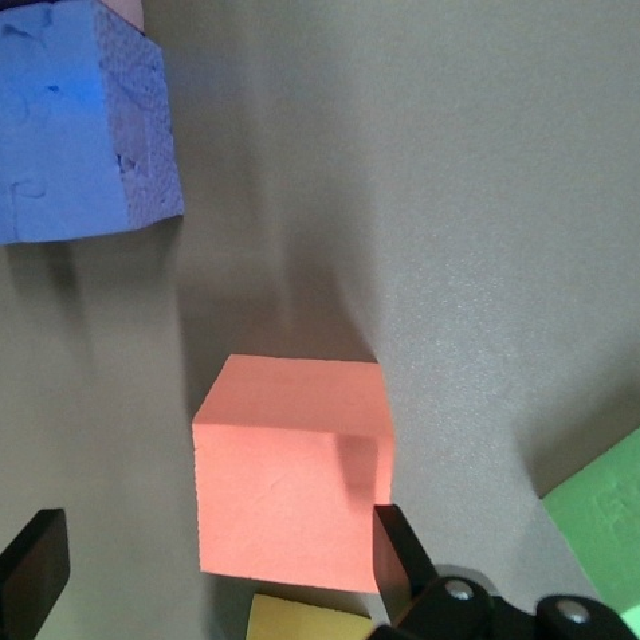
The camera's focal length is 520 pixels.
With respect to the gripper, is the green block near (617, 510) located on the left or on the right?
Right, judging by the image.
Along the approach direction, how far is the green block near (617, 510) past the fingertips in mm?
Still 19 millimetres.
Please give the horizontal and the vertical move that line up the jaws with the light blue block near (35, 103). I need it in mm.
Jog 48 millimetres to the left and 120 millimetres up.
how far r the fingers from the pink block near (293, 435)
I need it in mm.
Close to 35 millimetres.
